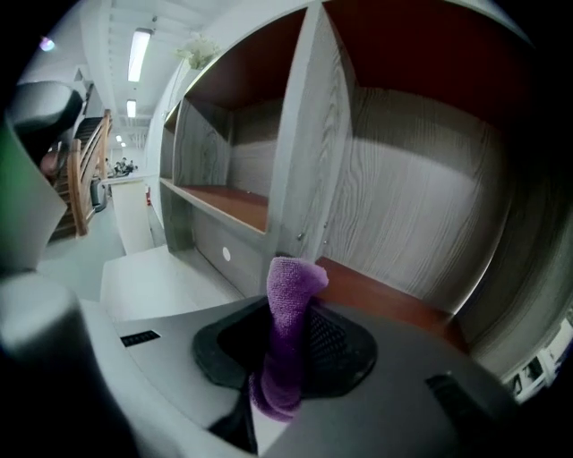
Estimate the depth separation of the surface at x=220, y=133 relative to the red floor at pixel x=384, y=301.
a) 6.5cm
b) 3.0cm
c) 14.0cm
c
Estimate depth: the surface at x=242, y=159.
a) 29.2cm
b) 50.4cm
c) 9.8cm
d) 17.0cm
a
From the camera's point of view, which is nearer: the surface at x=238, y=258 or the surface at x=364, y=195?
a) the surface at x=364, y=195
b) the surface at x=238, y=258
a
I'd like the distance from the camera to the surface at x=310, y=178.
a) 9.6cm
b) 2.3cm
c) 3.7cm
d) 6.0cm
a
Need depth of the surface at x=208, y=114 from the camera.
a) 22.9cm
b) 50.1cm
a
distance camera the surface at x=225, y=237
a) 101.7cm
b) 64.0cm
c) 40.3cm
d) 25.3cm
c
